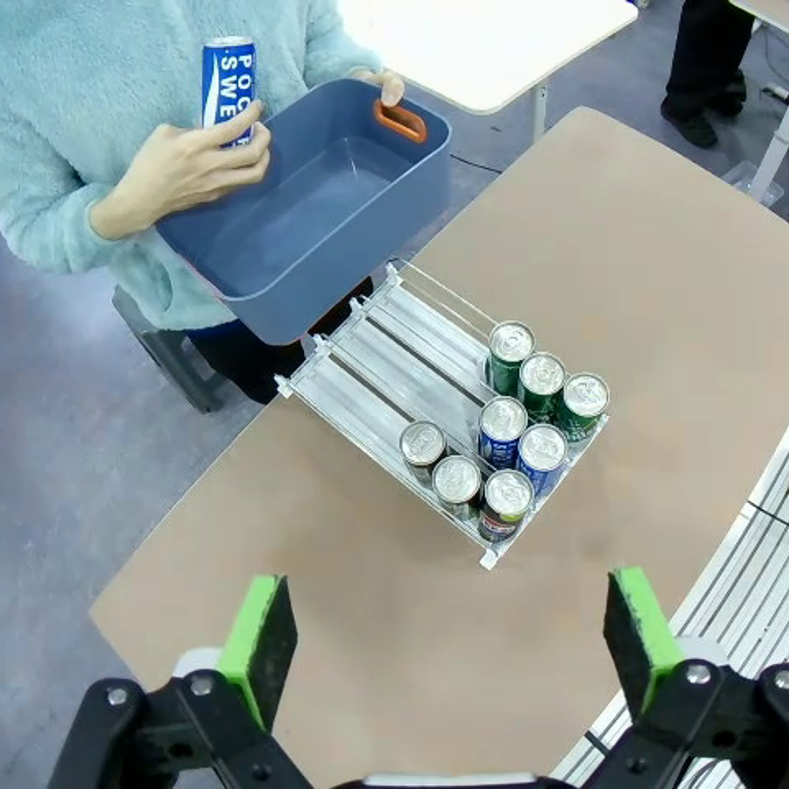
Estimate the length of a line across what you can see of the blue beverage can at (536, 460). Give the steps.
Actual size ≈ 5.0 cm
Opposite edges: (518, 460), (566, 460)
Apparent size = 566 - 518 = 48 px
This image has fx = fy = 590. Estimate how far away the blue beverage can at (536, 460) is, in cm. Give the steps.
Distance = focal length × actual size / apparent size = 590 × 5.0 / 48 = 61.5 cm
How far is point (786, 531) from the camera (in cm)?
82.5
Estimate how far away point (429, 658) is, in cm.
66.5
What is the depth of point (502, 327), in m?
0.667
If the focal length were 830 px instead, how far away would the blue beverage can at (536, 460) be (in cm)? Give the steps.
Distance = focal length × actual size / apparent size = 830 × 5.0 / 48 = 86.5 cm
